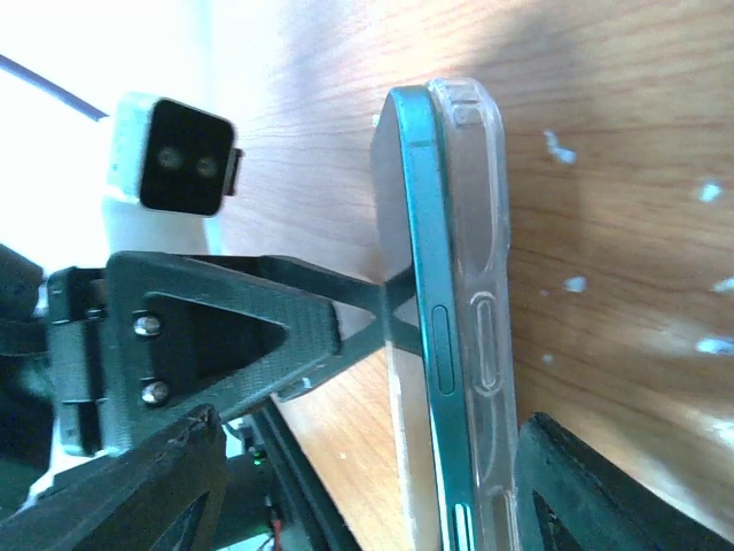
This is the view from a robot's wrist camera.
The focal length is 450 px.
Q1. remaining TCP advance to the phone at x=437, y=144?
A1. around 3.1 centimeters

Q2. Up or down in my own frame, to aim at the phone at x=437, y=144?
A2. up

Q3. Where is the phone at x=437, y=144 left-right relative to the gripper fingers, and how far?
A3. 1.4 centimeters right

